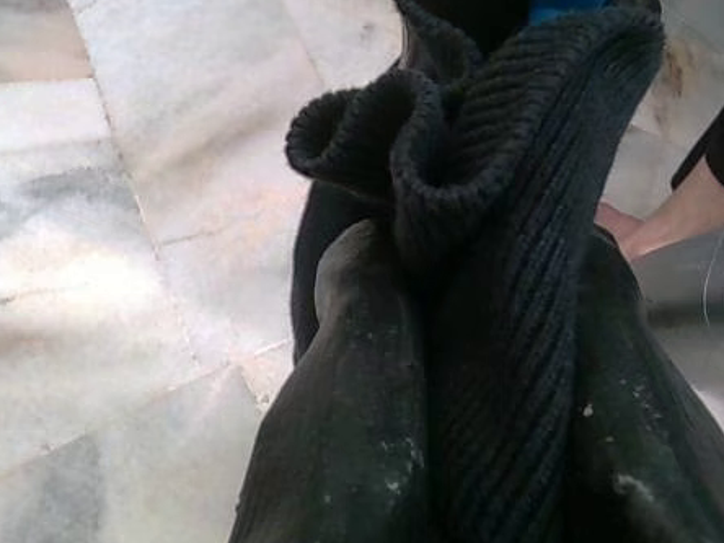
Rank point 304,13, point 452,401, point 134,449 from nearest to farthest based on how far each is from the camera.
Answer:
point 452,401 < point 134,449 < point 304,13

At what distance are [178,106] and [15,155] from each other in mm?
222

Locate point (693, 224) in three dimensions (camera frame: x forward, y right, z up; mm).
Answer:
(712, 375, 53)

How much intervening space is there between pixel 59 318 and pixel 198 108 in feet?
1.152

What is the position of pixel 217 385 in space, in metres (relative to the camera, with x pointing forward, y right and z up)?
(0.815, -0.171, -0.137)

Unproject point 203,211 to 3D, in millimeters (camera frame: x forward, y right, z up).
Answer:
(907, -213, 82)

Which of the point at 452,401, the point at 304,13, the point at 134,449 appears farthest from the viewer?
the point at 304,13

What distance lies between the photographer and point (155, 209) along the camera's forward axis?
35.38 inches

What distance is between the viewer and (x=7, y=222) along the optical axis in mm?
867

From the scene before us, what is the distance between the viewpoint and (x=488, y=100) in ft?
0.220

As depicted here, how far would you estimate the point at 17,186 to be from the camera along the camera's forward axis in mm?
888

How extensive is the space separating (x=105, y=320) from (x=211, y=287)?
0.427 ft

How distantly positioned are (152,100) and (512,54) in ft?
3.212

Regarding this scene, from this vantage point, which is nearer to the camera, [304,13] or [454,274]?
[454,274]

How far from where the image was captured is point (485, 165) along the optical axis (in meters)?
0.064

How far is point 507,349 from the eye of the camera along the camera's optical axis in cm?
6.0

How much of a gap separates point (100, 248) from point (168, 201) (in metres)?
0.106

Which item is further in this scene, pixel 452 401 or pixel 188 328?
pixel 188 328

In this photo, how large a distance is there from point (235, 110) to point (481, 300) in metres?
0.965

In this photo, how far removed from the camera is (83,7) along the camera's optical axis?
1.015m

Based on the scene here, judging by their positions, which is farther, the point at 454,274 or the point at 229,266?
the point at 229,266

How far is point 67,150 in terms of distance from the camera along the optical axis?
917 millimetres

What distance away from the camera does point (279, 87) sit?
1002mm
